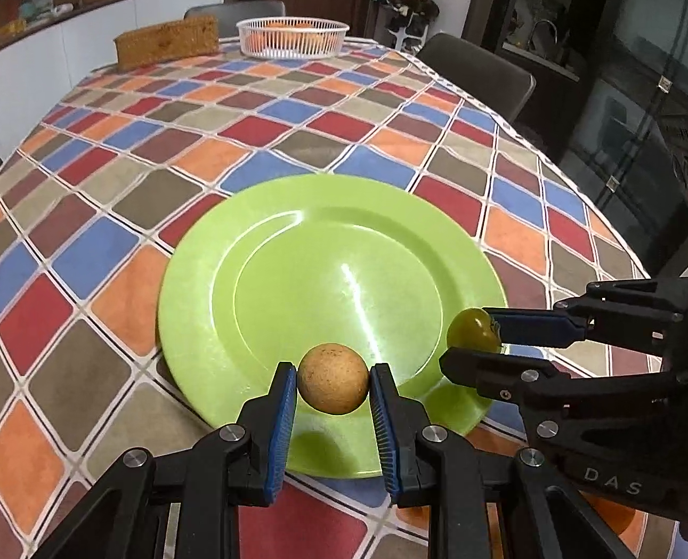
Taking depth into account, the round tan fruit at pixel column 332, row 378 and the green plate at pixel column 283, row 268 are 11.8cm apart.
The z-distance from the camera to the round tan fruit at pixel column 332, row 378 is 10.9cm.
Between the green plate at pixel column 283, row 268 and the brown box at pixel column 169, row 42, the more distant from the lens is the brown box.
